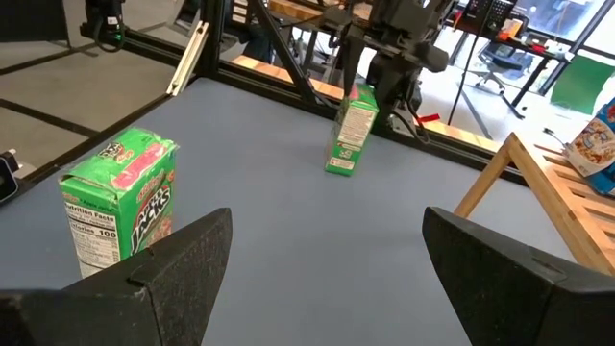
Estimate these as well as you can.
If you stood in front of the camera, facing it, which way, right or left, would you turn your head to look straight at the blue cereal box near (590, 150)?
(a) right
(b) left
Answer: b
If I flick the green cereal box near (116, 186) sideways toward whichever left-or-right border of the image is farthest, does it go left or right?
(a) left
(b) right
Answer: b
